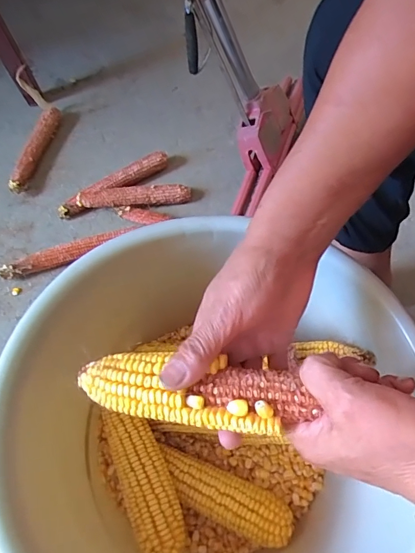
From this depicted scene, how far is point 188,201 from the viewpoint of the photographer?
30.27 inches

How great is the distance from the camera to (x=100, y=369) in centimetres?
28.0

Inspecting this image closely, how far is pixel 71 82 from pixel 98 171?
0.798ft

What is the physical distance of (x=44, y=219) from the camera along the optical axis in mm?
745

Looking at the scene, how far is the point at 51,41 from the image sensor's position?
1.027 m

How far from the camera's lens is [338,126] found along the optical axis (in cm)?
25.3

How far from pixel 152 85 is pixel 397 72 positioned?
773mm

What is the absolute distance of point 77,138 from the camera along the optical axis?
0.819 meters

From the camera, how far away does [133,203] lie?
73.1cm

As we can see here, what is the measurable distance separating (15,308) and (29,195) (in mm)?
223

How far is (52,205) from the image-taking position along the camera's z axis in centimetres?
75.8

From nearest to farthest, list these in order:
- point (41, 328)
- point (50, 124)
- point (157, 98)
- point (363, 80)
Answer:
point (363, 80)
point (41, 328)
point (50, 124)
point (157, 98)

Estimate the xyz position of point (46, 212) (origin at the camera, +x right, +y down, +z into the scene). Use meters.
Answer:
(-0.302, -0.119, 0.749)

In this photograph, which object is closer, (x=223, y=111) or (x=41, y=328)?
(x=41, y=328)

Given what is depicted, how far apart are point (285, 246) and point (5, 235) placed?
2.068ft

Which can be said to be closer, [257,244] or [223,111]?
[257,244]

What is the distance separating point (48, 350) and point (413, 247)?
0.672m

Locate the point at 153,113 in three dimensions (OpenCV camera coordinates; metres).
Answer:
(-0.116, -0.352, 0.866)

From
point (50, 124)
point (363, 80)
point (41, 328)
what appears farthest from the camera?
point (50, 124)

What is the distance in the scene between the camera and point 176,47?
0.993 meters

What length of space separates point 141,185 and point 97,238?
137mm

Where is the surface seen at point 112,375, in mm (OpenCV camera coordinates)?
(-66, 69, 274)

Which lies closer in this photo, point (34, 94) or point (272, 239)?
point (272, 239)
